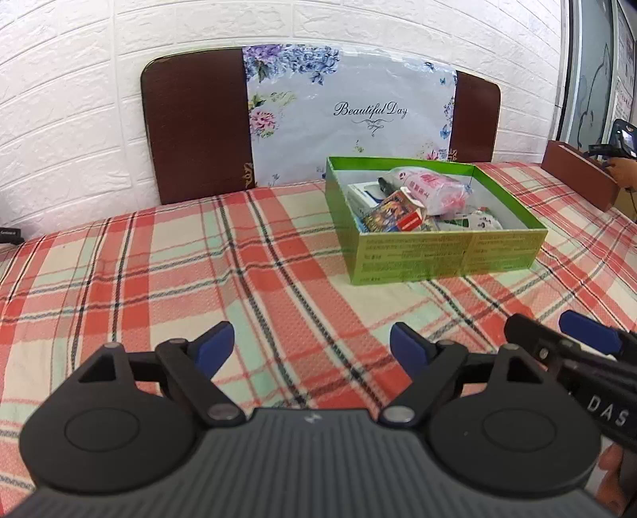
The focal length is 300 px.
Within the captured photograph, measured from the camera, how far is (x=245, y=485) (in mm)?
40

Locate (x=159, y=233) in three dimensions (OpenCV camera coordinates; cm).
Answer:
(-21.8, -3.4, 38.9)

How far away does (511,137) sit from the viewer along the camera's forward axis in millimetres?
745

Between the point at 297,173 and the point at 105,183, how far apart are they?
0.356 metres

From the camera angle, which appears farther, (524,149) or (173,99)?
(524,149)

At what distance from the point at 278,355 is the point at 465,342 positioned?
0.174m

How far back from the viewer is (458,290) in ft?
1.019

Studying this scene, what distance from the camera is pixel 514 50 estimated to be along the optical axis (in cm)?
56.2

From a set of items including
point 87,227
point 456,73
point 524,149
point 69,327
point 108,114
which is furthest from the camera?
point 524,149

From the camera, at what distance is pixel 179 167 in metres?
0.448

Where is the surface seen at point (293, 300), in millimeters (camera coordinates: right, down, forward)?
(-17, 43, 293)

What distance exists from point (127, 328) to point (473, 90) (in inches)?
32.46

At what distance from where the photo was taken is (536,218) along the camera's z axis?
326 mm

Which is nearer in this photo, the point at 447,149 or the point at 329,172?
the point at 329,172

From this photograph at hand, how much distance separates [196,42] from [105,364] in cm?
47.9

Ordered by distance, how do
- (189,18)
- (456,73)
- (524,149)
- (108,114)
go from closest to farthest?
(189,18)
(108,114)
(456,73)
(524,149)

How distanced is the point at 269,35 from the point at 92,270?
449 millimetres

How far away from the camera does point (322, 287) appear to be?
1.013 feet

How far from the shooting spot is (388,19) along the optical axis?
43.3cm

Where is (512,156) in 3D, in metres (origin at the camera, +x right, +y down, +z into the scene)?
(0.681, -0.338, 0.794)

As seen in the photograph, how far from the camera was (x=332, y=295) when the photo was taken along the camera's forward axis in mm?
301

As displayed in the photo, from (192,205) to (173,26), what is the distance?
1.002 feet

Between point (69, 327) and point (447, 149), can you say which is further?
point (447, 149)
